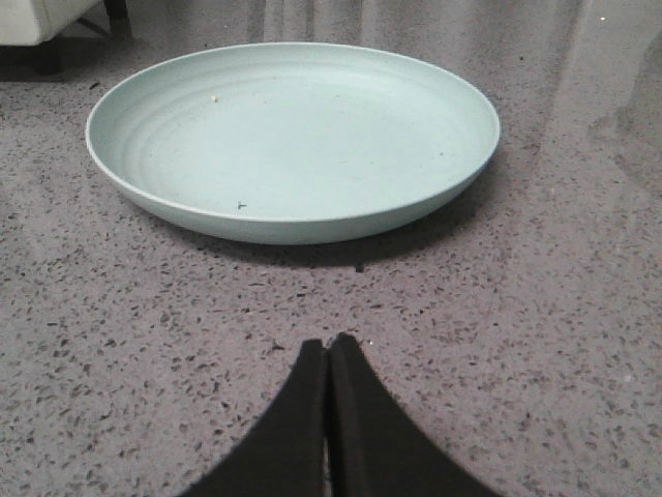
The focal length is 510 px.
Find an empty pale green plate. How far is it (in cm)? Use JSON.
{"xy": [290, 135], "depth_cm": 28.7}
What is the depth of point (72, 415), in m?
0.149
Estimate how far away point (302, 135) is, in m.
0.287
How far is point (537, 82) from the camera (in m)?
0.371
